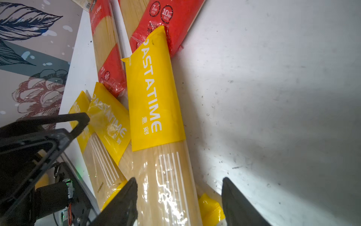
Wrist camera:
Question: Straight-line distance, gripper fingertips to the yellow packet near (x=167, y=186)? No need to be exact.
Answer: I'd put it at 2 inches.

